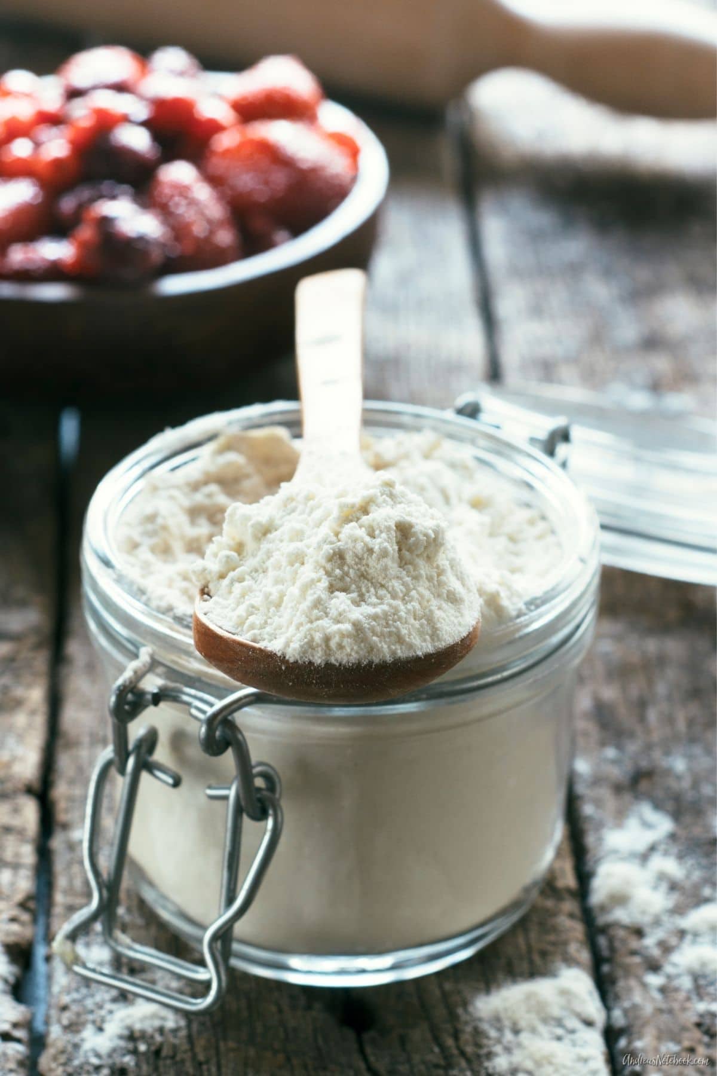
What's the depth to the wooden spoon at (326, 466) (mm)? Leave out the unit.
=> 368
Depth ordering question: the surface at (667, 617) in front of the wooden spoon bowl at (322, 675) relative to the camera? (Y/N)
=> N
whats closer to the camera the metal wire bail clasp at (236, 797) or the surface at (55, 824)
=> metal wire bail clasp at (236, 797)
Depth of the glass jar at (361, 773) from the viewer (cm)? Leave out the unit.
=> 35.4
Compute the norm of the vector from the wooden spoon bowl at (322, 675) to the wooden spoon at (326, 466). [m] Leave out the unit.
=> 0.053
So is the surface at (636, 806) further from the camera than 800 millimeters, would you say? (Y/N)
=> N
